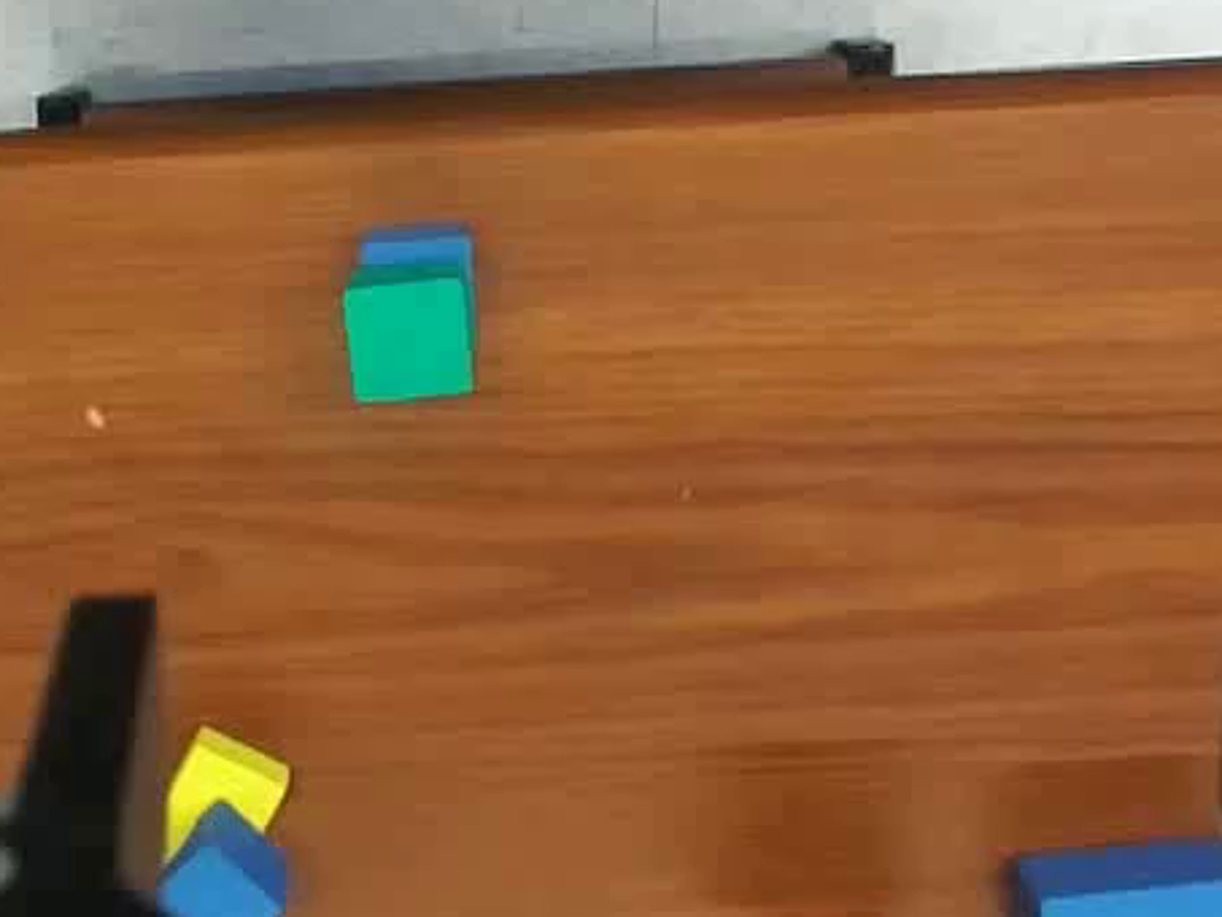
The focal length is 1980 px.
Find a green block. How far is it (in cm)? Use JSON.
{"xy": [414, 365], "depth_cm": 48.6}
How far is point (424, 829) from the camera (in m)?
0.59
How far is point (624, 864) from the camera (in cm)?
59.1
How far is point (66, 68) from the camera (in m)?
1.33
